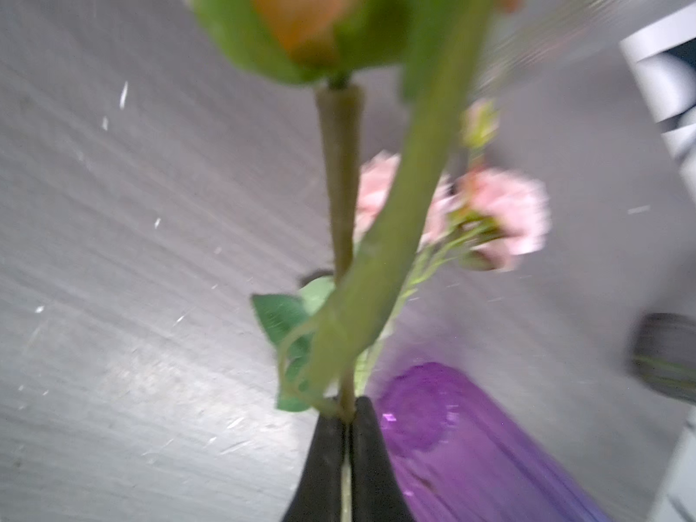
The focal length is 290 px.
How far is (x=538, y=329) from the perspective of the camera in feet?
1.08

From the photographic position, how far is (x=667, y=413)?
48.2 cm

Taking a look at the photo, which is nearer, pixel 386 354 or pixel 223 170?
pixel 223 170

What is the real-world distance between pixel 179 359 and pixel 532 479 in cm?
22.1

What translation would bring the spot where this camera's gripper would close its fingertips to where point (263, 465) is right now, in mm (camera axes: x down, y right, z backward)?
(97, -62, -129)

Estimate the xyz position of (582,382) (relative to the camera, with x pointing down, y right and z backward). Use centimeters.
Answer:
(14.2, 29.4, -37.6)

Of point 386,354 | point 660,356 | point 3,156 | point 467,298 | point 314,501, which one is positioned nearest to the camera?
point 314,501

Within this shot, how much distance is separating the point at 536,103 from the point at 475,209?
0.468 ft

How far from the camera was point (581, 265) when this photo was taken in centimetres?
34.5

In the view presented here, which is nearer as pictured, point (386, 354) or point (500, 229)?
point (500, 229)

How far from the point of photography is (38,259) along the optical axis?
157mm

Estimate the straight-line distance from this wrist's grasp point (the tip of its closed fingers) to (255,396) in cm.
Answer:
14.3

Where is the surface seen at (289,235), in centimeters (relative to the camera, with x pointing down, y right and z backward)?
(-1.7, -4.2, -20.7)

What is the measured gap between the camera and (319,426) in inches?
3.12

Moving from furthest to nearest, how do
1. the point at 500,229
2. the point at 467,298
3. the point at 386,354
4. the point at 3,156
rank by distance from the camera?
the point at 467,298 > the point at 386,354 > the point at 500,229 > the point at 3,156

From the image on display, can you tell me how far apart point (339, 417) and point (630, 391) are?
0.55 meters

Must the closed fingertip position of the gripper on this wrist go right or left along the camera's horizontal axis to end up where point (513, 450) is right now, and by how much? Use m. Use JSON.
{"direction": "right", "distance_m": 0.101}

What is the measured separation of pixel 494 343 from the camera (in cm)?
30.4

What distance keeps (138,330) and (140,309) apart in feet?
0.04

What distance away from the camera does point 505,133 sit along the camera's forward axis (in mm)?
272

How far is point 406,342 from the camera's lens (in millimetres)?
261

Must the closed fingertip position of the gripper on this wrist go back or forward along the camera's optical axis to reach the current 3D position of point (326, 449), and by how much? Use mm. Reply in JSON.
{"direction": "back", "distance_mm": 25}

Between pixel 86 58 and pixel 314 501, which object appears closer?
pixel 314 501

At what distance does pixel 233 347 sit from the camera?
204mm

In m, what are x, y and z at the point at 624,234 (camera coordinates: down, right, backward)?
(-0.032, 0.349, -0.371)

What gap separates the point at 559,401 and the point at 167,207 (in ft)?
1.49

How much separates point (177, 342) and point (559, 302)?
14.96 inches
